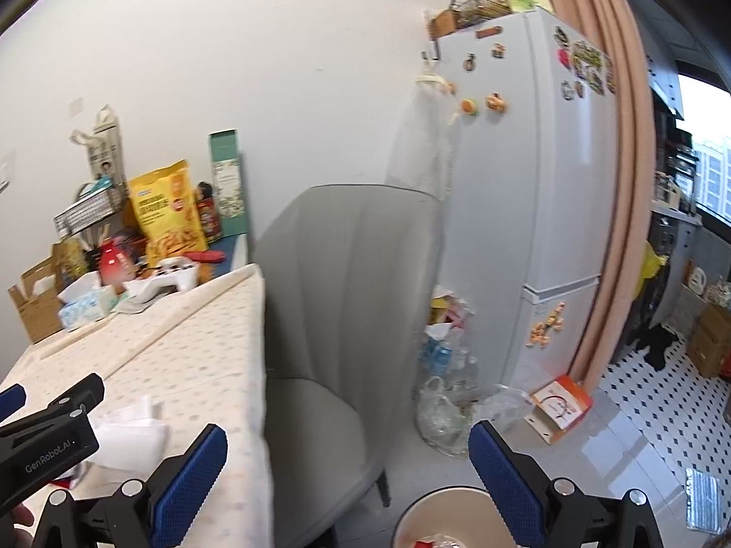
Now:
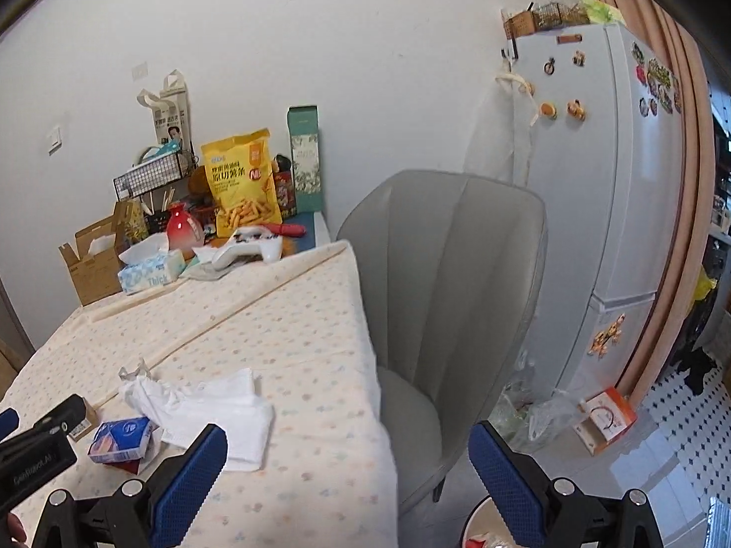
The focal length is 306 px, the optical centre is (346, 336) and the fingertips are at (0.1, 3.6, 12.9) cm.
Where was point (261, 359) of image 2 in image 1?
[165, 386]
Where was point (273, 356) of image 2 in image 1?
[175, 382]
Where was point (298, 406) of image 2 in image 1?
[188, 425]
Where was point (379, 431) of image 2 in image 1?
[254, 445]
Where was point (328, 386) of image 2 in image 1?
[213, 407]
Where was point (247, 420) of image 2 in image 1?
[143, 439]
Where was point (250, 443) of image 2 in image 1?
[144, 459]
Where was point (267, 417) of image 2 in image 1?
[160, 436]
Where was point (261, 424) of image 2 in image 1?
[153, 443]
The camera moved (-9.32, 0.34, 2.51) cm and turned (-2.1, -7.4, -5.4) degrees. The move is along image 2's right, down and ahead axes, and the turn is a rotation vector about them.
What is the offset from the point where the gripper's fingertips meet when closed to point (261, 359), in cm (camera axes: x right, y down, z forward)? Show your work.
Match in image 1: (165, 386)
Lens distortion: too large to triangulate
Depth ≈ 34.6 cm
Right of the camera ≈ -9.9 cm
Down from the camera ≈ 2.7 cm
Offset = (right, down, depth) - fingertips = (-9.9, 2.7, 34.6) - (0.1, 3.6, 12.9) = (-10.0, -0.9, 21.7) cm
Between the fingers? no
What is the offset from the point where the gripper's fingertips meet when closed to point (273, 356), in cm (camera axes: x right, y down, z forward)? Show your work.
Match in image 1: (175, 382)
Lens distortion: too large to triangulate
Depth ≈ 34.9 cm
Right of the camera = (x - centre x) × depth / focal length = (273 - 346) × 34.9 / 306 = -8.3 cm
Down from the camera = (y - centre y) × depth / focal length = (356 - 336) × 34.9 / 306 = 2.3 cm
Offset = (right, down, depth) - fingertips = (-8.3, 2.3, 34.9) - (0.1, 3.6, 12.9) = (-8.4, -1.3, 22.0) cm
Between the fingers? no
